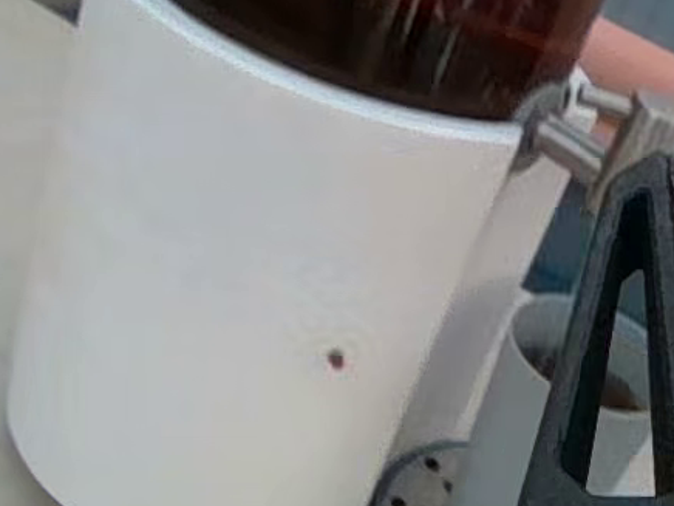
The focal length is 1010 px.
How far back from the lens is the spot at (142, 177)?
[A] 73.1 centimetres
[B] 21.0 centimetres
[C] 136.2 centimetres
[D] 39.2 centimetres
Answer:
[D] 39.2 centimetres
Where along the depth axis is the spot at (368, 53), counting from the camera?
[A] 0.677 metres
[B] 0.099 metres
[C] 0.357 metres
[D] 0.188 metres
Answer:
[C] 0.357 metres
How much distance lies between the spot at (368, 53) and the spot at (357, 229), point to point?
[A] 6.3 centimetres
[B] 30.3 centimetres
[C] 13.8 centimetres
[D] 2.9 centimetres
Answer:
[A] 6.3 centimetres
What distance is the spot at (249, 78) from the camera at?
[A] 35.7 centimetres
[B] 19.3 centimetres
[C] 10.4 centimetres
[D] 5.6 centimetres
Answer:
[A] 35.7 centimetres
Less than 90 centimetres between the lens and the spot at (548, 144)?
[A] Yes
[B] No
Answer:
[A] Yes
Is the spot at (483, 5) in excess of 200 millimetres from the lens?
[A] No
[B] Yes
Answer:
[B] Yes
